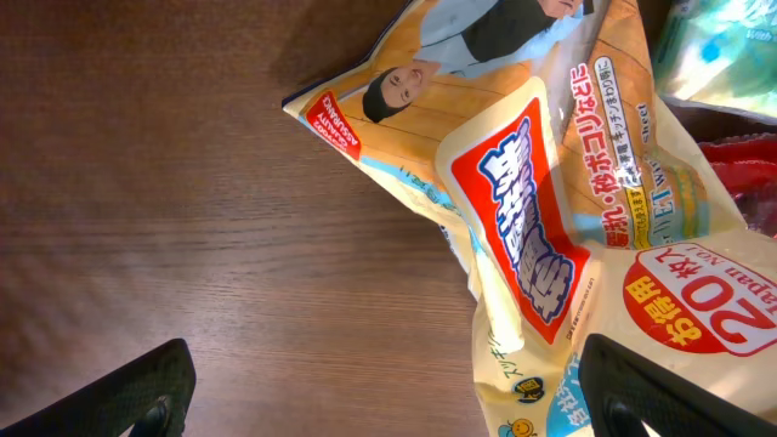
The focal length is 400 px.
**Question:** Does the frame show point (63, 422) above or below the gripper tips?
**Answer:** below

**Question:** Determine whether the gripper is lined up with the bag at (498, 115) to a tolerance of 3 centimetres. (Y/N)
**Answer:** N

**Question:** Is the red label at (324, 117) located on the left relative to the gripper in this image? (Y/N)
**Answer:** Y

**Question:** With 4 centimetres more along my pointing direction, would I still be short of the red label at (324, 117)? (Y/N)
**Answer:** Y

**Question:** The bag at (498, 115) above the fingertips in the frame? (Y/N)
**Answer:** Y

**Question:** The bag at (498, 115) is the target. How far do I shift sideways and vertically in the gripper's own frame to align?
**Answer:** right: 3.5 centimetres / up: 4.7 centimetres

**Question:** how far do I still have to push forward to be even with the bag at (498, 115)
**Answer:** 5.4 centimetres

